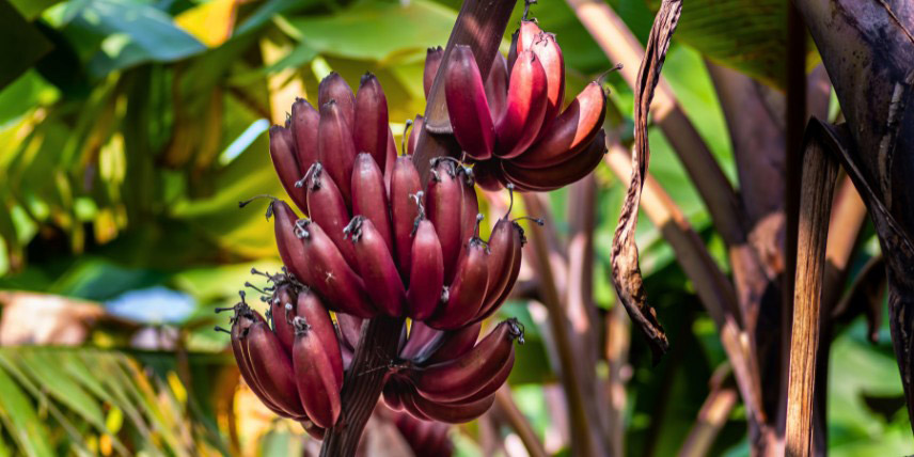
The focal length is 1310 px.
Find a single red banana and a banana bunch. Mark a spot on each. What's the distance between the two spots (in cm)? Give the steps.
Single red banana: at (445, 211), depth ≈ 134.3 cm
Banana bunch: at (374, 269), depth ≈ 131.7 cm
Offset across the image ≈ 9.2 cm
Depth offset = 134.3 - 131.7 = 2.6 cm
Total distance = sqrt(offset across the image^2 + depth offset^2) = sqrt(9.2^2 + 2.6^2) = 9.6 cm
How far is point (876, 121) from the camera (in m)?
1.236
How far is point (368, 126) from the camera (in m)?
1.408
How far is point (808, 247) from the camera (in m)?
1.308
